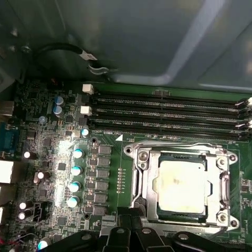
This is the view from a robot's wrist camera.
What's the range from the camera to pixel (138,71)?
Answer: Maybe 7.3 inches.
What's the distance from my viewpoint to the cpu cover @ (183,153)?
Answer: Depth: 7.3 inches.
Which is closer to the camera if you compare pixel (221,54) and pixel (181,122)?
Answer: Looks like pixel (221,54).
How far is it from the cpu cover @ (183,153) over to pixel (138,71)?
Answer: ~3.3 inches
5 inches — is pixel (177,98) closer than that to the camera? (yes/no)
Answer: No.
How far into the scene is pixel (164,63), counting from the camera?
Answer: It's 6.7 inches away.
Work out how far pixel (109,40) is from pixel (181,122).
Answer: It comes to 3.9 inches.
